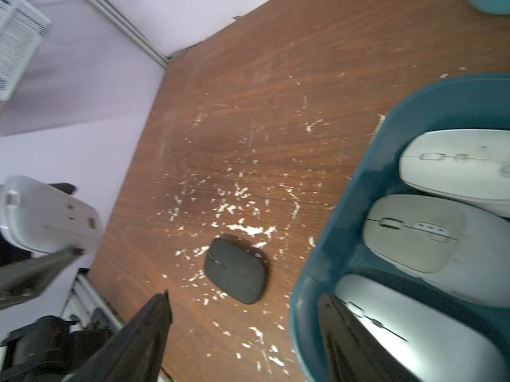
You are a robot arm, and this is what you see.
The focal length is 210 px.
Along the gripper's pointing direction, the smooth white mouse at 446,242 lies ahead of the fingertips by 5.9 centimeters.
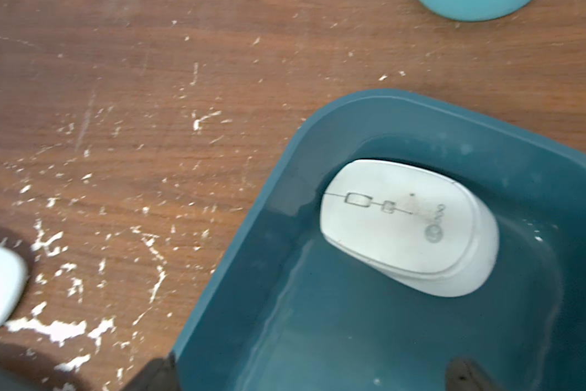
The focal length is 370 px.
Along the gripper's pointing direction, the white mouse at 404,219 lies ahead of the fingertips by 10.3 centimeters.
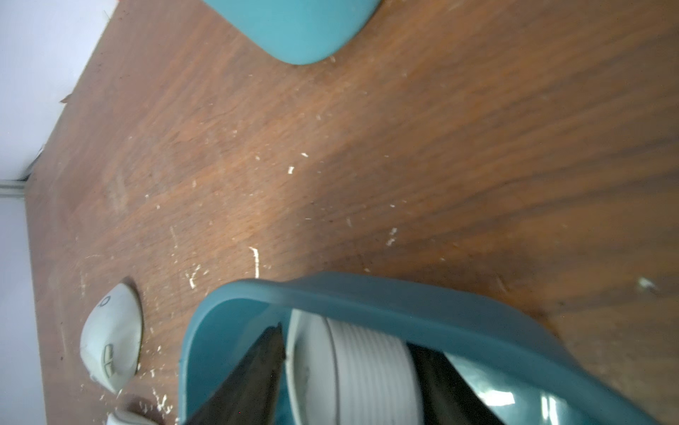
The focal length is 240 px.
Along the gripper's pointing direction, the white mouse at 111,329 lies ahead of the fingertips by 9.8 centimeters.
